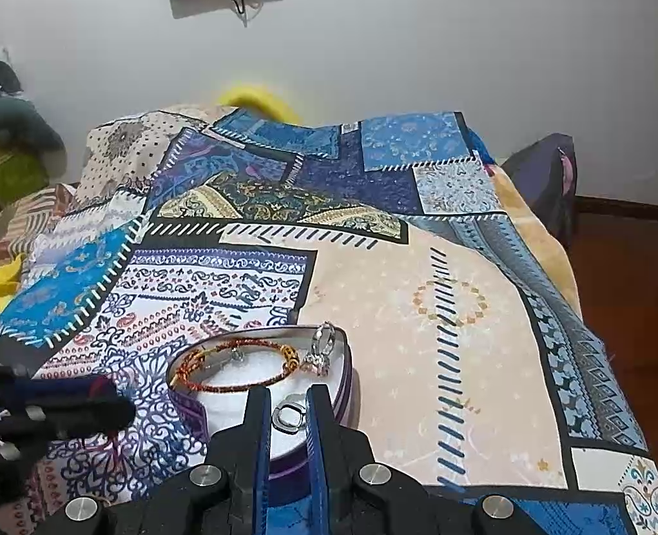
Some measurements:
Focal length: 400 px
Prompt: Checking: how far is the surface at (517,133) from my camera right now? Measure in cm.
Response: Roughly 139.8 cm.

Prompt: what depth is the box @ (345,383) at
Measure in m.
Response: Roughly 0.186 m.

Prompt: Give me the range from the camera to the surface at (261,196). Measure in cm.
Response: Roughly 38.6 cm.

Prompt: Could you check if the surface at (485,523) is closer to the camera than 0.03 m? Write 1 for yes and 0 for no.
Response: 0

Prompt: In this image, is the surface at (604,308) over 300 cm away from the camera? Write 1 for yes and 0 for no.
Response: 0

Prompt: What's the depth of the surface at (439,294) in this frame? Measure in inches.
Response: Roughly 11.2 in.

